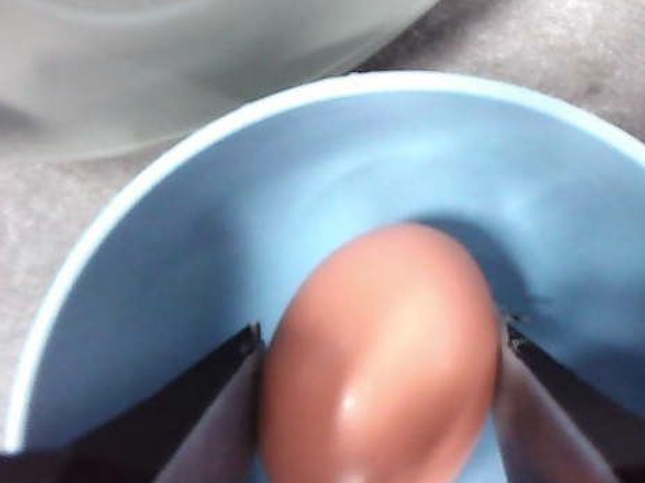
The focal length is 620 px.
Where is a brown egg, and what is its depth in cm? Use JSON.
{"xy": [384, 354], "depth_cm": 10.4}
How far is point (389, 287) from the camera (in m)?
0.110
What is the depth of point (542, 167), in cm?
10.8
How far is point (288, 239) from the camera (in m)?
0.130
